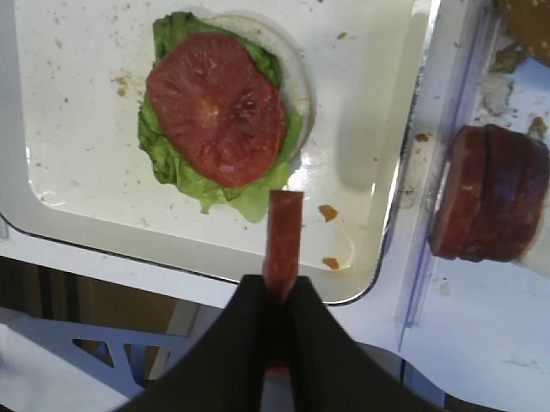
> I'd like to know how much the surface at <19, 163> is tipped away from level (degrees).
around 78°
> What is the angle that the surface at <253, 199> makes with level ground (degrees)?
around 35°
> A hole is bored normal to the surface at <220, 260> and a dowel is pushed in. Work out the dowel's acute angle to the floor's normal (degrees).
around 73°
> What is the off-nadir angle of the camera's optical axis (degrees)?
around 24°
